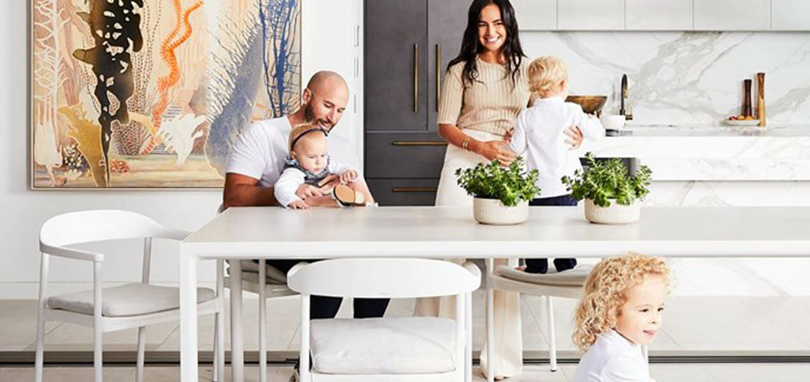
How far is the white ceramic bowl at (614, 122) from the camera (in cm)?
572.3
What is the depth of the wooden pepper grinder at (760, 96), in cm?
666.4
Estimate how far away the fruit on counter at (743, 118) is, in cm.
660.9
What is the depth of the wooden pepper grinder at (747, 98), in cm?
668.8
